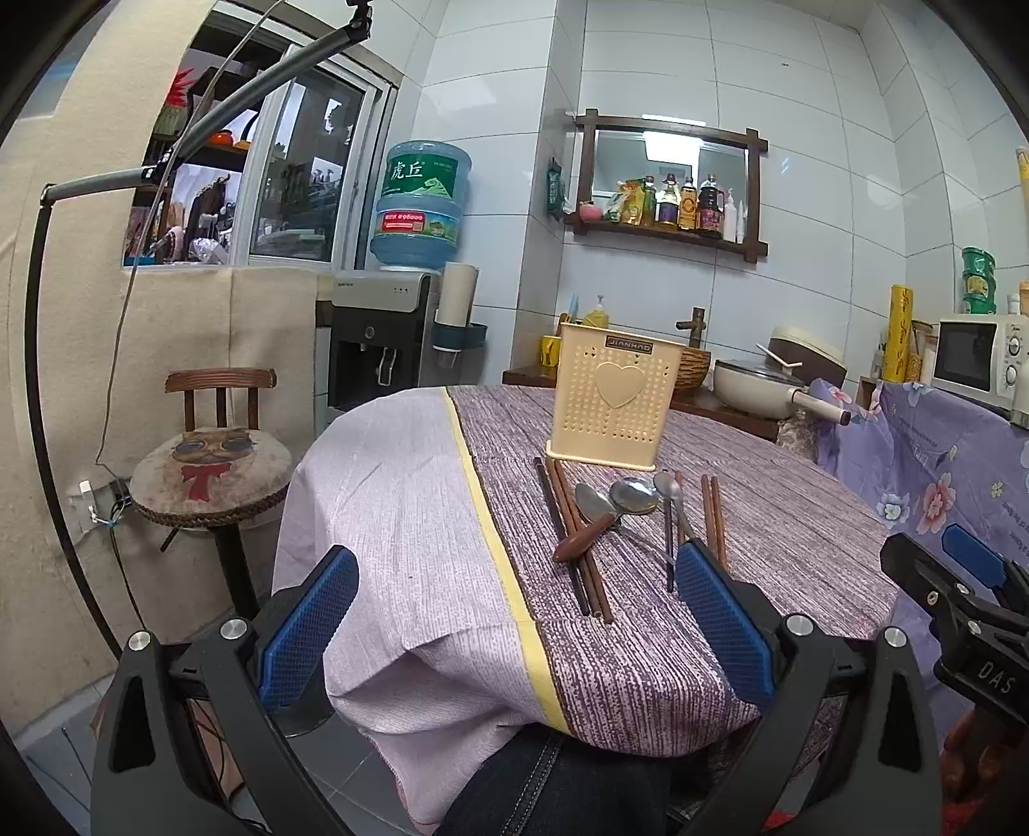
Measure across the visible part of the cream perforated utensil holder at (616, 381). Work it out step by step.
Actual size ≈ 12.9 cm
Edge pixels: (556, 389), (668, 408)
Apparent size = √((668 - 556)² + (408 - 389)²) = 114 px
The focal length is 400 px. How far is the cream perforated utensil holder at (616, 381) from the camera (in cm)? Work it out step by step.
Depth = focal length · actual size / apparent size = 400 · 12.9 / 114 = 45.3 cm
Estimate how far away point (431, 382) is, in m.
1.050
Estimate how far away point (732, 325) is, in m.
1.240
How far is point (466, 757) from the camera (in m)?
0.180
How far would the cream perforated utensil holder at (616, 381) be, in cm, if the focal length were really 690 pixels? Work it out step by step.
Depth = focal length · actual size / apparent size = 690 · 12.9 / 114 = 78.1 cm
